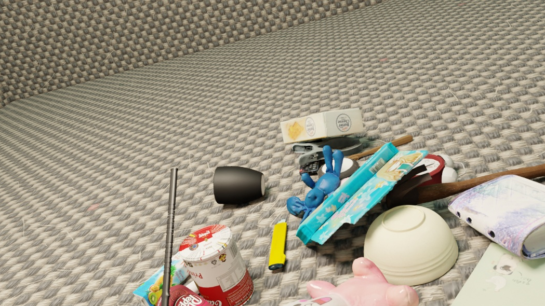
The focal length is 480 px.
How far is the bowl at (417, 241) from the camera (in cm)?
75.2
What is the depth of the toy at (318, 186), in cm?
93.8
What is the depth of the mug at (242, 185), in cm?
106.3
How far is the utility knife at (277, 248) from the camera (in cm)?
87.9
